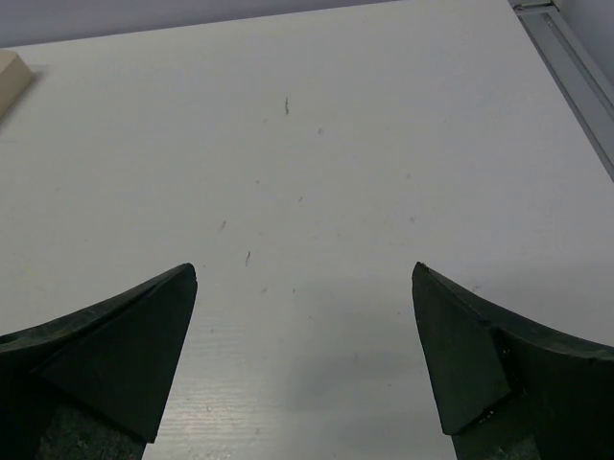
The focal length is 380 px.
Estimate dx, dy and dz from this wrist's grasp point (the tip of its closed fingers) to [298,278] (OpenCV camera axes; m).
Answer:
(-0.005, 0.016, 0.106)

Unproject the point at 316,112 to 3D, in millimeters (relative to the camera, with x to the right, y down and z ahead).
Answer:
(1, -105, 342)

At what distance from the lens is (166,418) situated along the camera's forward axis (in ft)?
0.709

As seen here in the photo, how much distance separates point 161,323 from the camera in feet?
0.388

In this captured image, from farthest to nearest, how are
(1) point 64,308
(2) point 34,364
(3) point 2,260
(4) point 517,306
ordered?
(3) point 2,260, (1) point 64,308, (4) point 517,306, (2) point 34,364

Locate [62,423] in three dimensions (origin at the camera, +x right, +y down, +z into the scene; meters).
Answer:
(-0.050, 0.039, 0.074)

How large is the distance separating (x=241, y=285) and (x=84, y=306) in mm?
111

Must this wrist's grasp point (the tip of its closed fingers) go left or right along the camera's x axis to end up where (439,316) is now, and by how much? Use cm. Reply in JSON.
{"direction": "right", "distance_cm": 4.3}

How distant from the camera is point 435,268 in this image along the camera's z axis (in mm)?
250

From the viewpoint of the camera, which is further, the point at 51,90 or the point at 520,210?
the point at 51,90

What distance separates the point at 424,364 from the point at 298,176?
0.166 metres

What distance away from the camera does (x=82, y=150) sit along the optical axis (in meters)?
0.347

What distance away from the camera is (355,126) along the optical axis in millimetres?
328

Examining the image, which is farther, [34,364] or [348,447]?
[348,447]

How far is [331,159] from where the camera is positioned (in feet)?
1.019

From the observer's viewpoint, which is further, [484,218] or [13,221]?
[13,221]

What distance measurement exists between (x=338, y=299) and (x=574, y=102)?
0.277m

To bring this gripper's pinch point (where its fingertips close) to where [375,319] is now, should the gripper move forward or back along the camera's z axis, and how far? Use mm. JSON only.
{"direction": "forward", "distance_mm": 86}

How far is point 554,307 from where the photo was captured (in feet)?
0.749

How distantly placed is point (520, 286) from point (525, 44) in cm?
26.3

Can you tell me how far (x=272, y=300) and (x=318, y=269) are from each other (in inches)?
1.44

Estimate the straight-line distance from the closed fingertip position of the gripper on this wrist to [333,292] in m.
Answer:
0.103

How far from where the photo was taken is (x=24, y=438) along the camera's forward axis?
0.223 ft

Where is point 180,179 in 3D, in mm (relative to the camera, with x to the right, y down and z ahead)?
(-112, -40, 315)

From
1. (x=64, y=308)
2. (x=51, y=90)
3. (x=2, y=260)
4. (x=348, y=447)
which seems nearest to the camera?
(x=348, y=447)

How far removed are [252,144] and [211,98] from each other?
8.2 centimetres

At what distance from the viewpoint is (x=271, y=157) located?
1.043 ft
